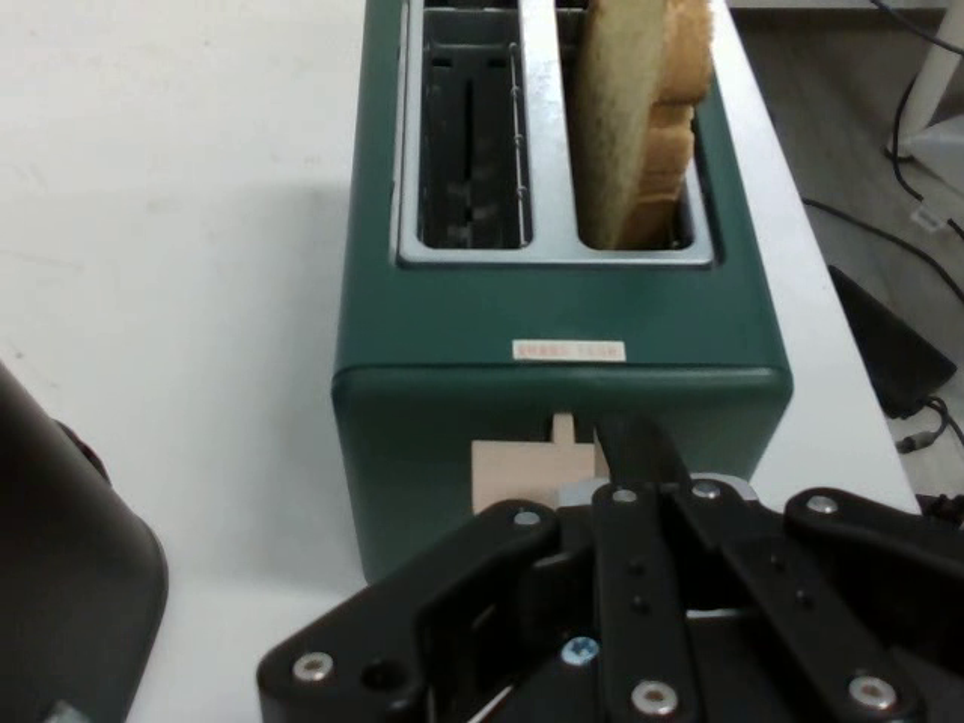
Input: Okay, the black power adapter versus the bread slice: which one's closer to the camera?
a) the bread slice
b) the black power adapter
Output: a
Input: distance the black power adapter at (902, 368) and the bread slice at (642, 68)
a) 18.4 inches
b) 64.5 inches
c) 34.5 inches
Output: c
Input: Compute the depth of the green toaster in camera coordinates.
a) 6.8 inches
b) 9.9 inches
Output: b
